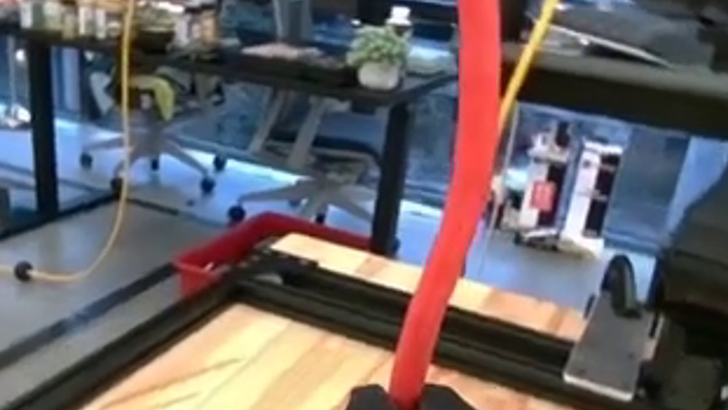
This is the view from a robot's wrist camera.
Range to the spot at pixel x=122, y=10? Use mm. 2090
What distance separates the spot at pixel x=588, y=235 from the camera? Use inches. 125.6
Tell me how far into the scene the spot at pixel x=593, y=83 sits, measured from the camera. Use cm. 91.8
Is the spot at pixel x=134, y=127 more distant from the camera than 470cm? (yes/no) No
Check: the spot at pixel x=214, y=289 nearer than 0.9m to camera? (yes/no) Yes
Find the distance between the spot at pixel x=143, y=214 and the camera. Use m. 3.070
